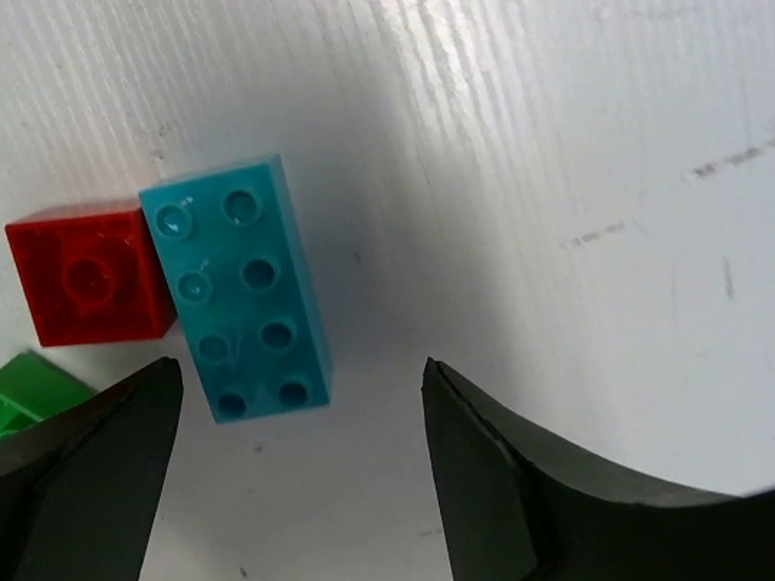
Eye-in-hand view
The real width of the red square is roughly 3.3cm.
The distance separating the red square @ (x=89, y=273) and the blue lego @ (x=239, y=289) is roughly 3.6cm.
